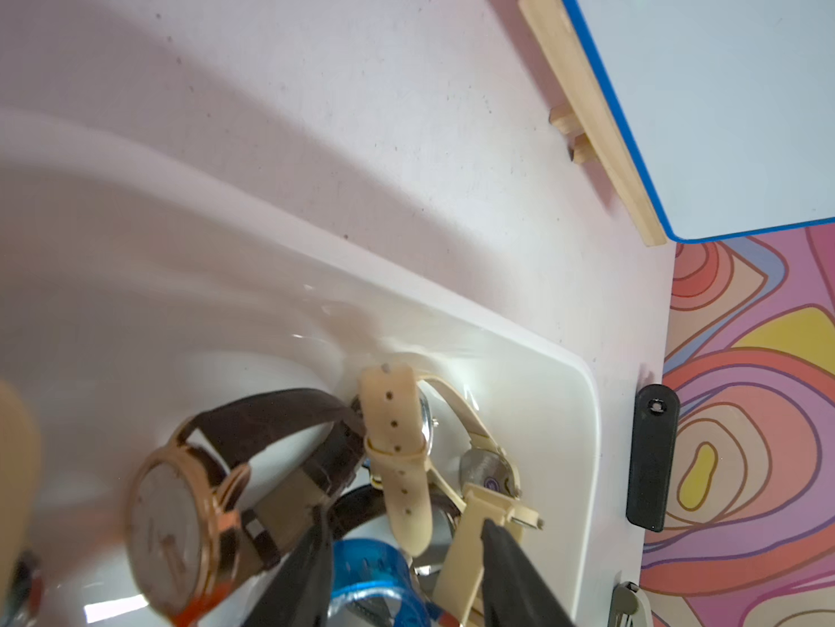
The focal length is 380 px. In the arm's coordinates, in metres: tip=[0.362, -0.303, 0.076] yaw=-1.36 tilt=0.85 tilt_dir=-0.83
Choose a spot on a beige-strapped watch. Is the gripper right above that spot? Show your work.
Beige-strapped watch: pixel (394, 447)
Spot straight below the gripper: (296, 477)
Offset right in the picture ≈ 0.005 m
Offset up in the picture ≈ 0.022 m
Picture right, in the arm's axes = (cos(yaw), sin(yaw)) = (cos(-1.36), sin(-1.36)) = (0.209, -0.978)
Picture up, in the arm's axes = (-sin(yaw), cos(yaw)) = (0.978, 0.209)
Move = offset right × picture right + offset up × picture up = 0.005 × (0.209, -0.978) + 0.022 × (0.978, 0.209) = (0.023, 0.000) m
Target = tip + move = (0.362, -0.303) + (0.023, 0.000) = (0.385, -0.303) m
Distance to move = √(0.023² + 0.000²) = 0.023 m
Lined up (within 0.02 m)? 0.023 ≥ 0.02, so no
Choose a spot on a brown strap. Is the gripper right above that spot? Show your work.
Brown strap: pixel (269, 418)
Spot straight below the gripper: (296, 477)
Offset right in the picture ≈ -0.018 m
Offset up in the picture ≈ 0.028 m
Picture right, in the arm's axes = (cos(yaw), sin(yaw)) = (cos(-1.36), sin(-1.36)) = (0.209, -0.978)
Picture up, in the arm's axes = (-sin(yaw), cos(yaw)) = (0.978, 0.209)
Move = offset right × picture right + offset up × picture up = -0.018 × (0.209, -0.978) + 0.028 × (0.978, 0.209) = (0.024, 0.023) m
Target = tip + move = (0.362, -0.303) + (0.024, 0.023) = (0.386, -0.280) m
Distance to move = √(0.024² + 0.023²) = 0.033 m
Lined up (within 0.02 m)? 0.033 ≥ 0.02, so no
